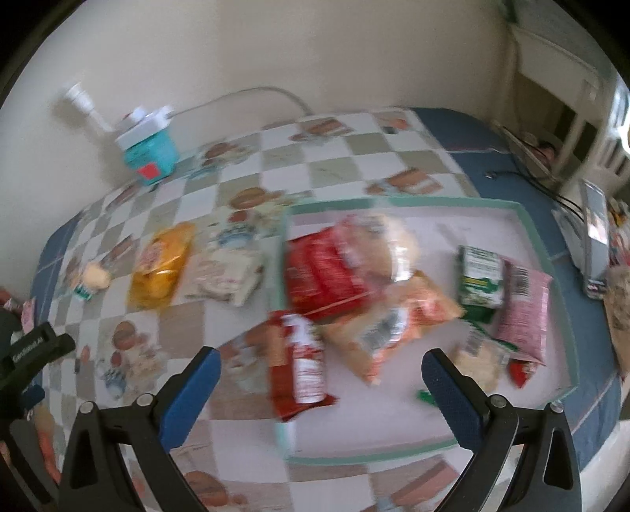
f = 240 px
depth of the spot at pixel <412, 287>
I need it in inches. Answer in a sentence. I'd say 6.9 inches.
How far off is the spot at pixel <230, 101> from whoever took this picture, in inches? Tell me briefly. Depth: 12.8 inches.
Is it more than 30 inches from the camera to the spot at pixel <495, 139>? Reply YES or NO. NO
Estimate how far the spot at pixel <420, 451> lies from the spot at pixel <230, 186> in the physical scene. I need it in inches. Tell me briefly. Around 14.6 inches, point to point.
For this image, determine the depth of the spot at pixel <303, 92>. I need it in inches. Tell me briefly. About 13.5 inches.
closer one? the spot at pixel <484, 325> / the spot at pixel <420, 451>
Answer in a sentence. The spot at pixel <420, 451> sits closer.
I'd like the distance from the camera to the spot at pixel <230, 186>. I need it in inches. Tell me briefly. Around 12.2 inches.
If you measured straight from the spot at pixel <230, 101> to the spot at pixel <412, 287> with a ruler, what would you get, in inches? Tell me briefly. ~16.6 inches
